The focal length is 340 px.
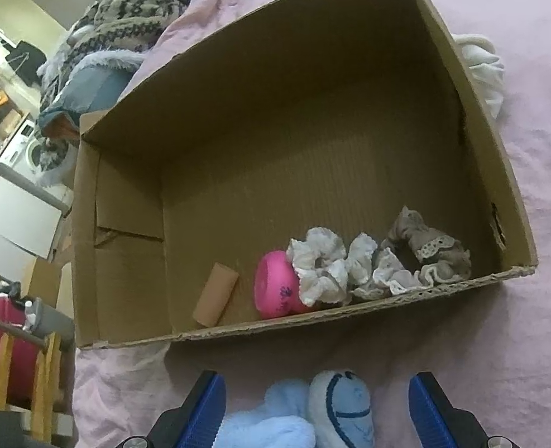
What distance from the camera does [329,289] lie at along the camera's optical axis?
0.192 m

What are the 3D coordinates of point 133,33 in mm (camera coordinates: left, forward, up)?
(334, 658, 451)

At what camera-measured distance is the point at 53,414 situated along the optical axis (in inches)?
43.69

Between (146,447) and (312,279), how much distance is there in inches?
5.37

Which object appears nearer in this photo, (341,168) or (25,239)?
(341,168)

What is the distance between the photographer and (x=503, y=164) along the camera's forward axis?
10.4 centimetres

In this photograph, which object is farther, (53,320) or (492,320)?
(53,320)

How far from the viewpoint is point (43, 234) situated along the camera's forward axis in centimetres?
233.1

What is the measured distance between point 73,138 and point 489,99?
24.60 inches

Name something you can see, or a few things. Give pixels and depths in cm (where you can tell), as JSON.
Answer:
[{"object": "white cloth", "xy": [482, 66], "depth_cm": 21.7}, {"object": "cardboard box", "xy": [512, 217], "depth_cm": 10.9}, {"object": "pink toy", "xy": [275, 284], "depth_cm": 20.8}, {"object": "red suitcase", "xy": [23, 362]}, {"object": "patterned blanket", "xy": [133, 10]}, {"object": "small tan roll", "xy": [215, 293], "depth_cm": 26.8}]

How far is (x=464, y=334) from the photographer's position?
0.158 m

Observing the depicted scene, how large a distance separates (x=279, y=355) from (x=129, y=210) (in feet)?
0.626

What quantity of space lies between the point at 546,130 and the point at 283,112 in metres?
0.215

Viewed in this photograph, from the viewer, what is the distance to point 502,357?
0.449ft

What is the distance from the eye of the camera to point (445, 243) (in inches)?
6.54

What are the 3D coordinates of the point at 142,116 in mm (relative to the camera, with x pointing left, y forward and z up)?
(112, 263, 93)

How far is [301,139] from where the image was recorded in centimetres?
27.0
